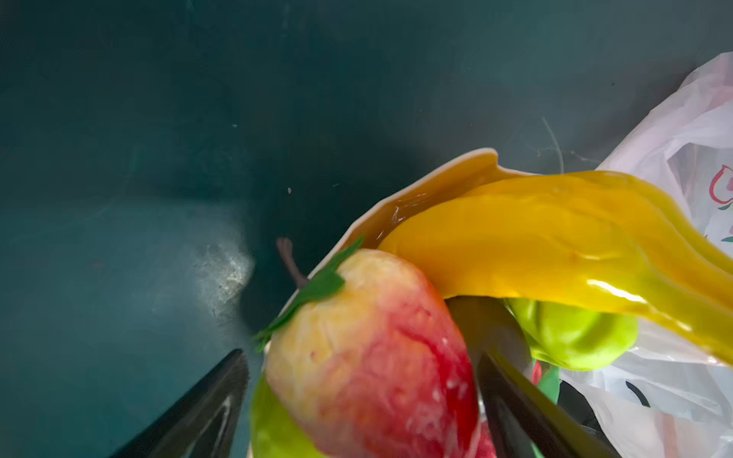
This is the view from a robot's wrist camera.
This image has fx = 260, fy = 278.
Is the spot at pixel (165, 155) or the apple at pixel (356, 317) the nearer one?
the apple at pixel (356, 317)

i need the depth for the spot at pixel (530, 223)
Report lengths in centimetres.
8.0 cm

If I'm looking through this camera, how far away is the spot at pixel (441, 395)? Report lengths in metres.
0.071 m

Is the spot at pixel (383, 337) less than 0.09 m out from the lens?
yes

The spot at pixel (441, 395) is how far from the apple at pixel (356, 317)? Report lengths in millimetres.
32 mm

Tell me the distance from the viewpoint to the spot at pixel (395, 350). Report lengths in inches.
2.7 in

